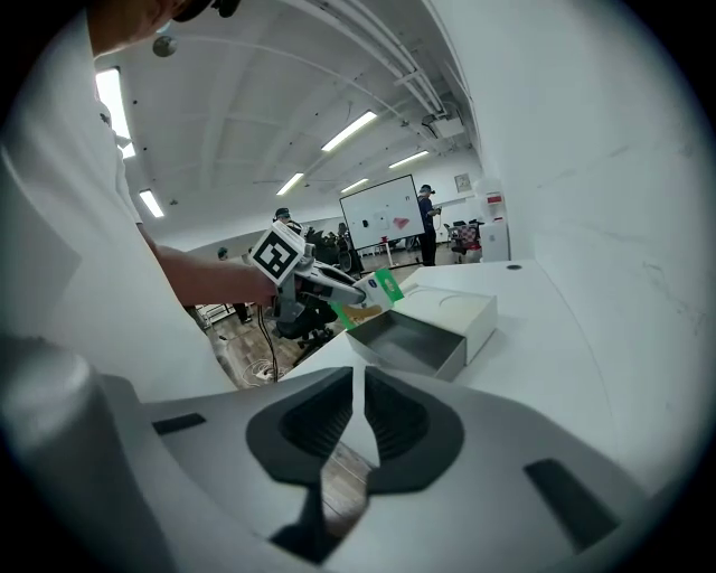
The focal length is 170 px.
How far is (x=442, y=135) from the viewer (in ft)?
9.024

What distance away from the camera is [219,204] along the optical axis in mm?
3367

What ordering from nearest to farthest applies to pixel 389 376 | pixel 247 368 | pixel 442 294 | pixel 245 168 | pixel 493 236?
1. pixel 389 376
2. pixel 442 294
3. pixel 493 236
4. pixel 247 368
5. pixel 245 168

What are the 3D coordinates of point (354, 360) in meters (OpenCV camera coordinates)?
(-0.011, 0.175, 0.367)

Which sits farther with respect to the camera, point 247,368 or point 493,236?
point 247,368

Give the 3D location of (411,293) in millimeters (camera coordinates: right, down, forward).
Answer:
(143, 25, 452)

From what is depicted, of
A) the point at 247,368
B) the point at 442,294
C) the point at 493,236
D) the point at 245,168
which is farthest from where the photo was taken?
the point at 245,168

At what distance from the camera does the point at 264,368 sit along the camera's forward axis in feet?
5.264

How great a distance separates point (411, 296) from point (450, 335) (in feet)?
0.586

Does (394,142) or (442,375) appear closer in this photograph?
(442,375)

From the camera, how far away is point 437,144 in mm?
3533

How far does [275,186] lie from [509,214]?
532.2cm

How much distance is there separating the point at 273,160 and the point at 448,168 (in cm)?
482.5

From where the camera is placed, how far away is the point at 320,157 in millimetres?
3744

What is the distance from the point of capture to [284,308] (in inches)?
10.78

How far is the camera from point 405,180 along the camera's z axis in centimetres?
216.5

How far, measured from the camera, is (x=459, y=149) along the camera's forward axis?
3.747 meters

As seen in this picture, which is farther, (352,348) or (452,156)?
(452,156)

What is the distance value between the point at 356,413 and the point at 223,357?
2.847 meters

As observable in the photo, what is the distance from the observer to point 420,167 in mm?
4461

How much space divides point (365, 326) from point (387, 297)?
0.487 feet

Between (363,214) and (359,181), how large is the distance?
333.1 centimetres

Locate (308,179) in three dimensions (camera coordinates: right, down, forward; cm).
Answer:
(-157.0, -324.2, 461.5)
